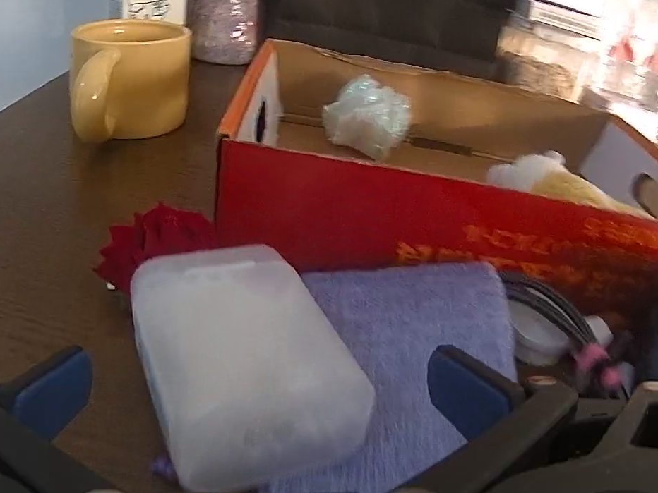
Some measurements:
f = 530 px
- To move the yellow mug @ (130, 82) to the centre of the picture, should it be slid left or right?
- Right.
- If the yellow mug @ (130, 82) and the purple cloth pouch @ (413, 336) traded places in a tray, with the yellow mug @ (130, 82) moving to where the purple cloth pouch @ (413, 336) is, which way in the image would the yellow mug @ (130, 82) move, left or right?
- Right.
